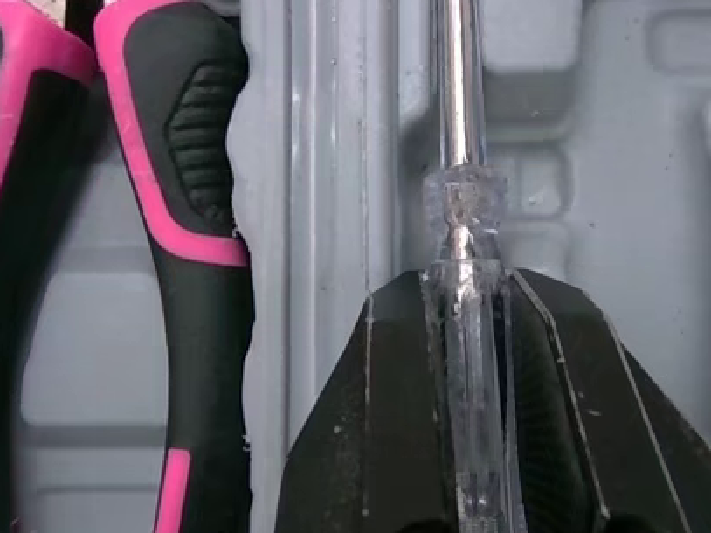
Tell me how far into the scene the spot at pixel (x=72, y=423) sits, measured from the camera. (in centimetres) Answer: 12.4 centimetres
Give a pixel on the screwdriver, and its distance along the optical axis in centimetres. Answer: (x=460, y=175), 10.2 centimetres
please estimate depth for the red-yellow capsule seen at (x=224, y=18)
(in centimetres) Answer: I can't spot any red-yellow capsule.
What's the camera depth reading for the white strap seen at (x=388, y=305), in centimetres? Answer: The camera can't see the white strap from here.
